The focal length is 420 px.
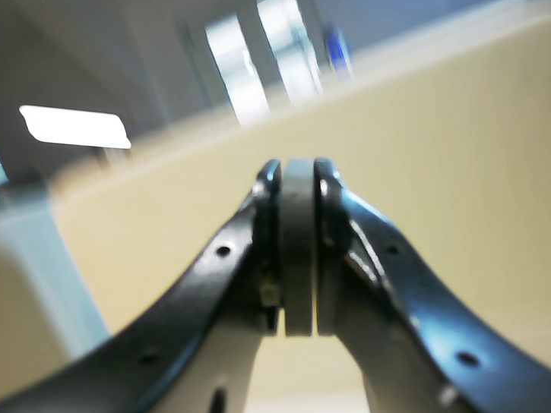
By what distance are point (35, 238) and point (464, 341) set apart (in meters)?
0.774

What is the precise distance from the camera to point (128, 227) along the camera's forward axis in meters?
0.576

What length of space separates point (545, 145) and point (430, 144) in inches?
4.32

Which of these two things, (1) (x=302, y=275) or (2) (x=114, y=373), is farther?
(1) (x=302, y=275)

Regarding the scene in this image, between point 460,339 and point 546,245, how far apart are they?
0.429 metres

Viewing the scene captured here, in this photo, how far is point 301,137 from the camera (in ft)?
1.510

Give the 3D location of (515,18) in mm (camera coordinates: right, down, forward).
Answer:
(226, -178, 366)

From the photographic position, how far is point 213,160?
50.6 centimetres

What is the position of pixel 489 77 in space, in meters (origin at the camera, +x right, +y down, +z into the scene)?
(0.206, -0.125, 0.379)

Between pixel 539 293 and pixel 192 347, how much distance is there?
473 mm

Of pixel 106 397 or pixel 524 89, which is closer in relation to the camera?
pixel 106 397

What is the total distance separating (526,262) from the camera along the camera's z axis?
0.413 metres

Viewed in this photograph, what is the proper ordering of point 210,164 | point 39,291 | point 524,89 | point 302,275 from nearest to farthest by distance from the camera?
point 302,275 < point 524,89 < point 210,164 < point 39,291

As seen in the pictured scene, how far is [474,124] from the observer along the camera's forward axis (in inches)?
15.44

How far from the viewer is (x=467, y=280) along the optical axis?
0.440 meters

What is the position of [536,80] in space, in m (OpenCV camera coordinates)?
(0.247, -0.120, 0.365)

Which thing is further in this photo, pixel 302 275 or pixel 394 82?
pixel 394 82

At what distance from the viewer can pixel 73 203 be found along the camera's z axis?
59.6 centimetres

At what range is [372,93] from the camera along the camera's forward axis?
42.2 centimetres

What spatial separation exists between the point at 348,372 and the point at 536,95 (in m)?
0.437

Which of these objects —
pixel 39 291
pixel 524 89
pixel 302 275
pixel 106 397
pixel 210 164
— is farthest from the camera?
pixel 39 291

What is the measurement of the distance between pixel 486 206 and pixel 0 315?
0.675 meters

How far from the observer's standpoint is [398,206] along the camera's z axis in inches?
17.34
